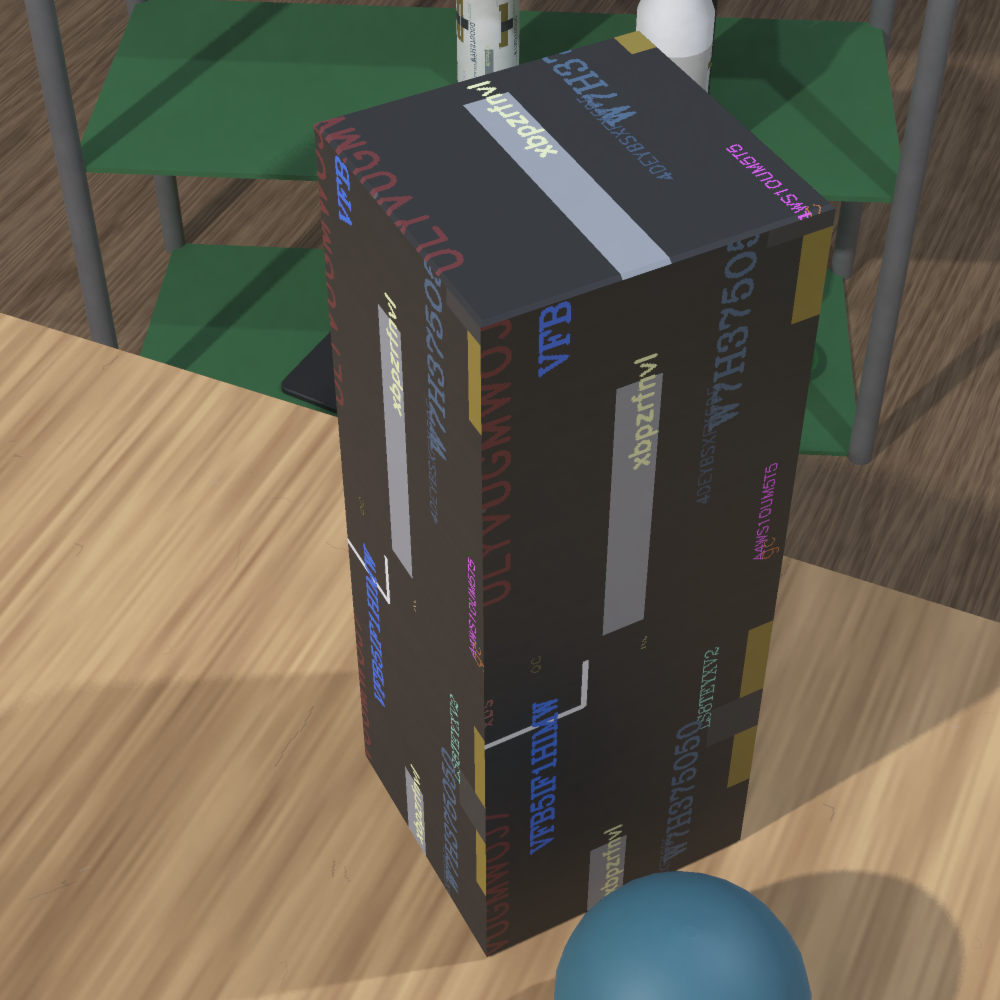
point (374, 443) z-depth (centimetres): 39.8
nearer item, point (934, 534) vs the box at (565, 463): box at (565, 463)
point (899, 925) z distance from camera (centimetres): 46.4
depth of point (622, 216) (centimetres): 34.1
point (422, 726) camera distance (centimetres): 43.9
closest to lens, point (485, 952) or point (713, 235): point (713, 235)
point (422, 726) ↔ the box at (565, 463) distance (centimetres): 10.9
